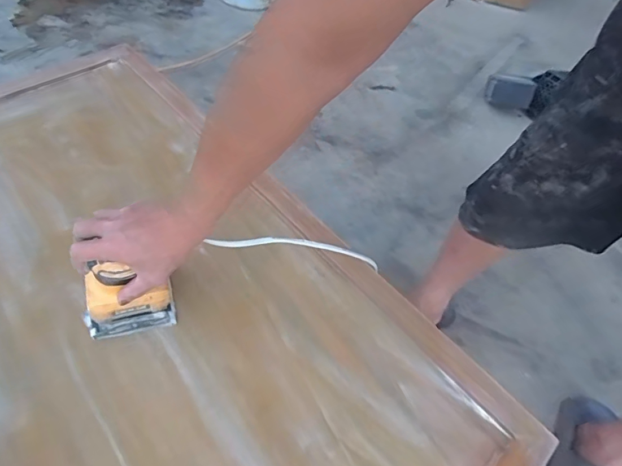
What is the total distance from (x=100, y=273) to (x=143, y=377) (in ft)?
0.463

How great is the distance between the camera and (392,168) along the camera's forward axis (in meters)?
1.137

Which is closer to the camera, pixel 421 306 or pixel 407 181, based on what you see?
pixel 421 306

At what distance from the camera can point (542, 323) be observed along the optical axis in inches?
39.82

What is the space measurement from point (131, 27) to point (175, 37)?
0.137 meters

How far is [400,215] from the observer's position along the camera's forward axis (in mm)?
1078

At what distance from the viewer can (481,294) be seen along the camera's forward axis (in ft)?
3.283

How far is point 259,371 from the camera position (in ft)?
1.862

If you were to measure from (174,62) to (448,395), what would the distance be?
41.90 inches

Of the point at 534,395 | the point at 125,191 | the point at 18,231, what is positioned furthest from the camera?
the point at 534,395

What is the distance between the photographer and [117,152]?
70.9 cm

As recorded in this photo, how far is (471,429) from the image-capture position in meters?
0.585

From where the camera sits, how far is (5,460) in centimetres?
44.3

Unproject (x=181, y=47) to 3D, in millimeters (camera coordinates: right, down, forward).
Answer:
(-392, -563, 1251)

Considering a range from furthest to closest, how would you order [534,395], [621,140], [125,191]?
1. [534,395]
2. [125,191]
3. [621,140]

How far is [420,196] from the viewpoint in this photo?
1.113 m

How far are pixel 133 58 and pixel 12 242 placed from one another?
466mm

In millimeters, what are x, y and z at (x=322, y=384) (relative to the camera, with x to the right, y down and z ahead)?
(10, 181, 575)

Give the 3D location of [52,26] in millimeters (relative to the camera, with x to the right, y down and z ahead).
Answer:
(-783, -628, 1198)

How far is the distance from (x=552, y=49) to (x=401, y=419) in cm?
143.5

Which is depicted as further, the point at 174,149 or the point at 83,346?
the point at 174,149

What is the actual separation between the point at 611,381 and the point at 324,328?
2.052 ft

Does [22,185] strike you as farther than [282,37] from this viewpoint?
Yes
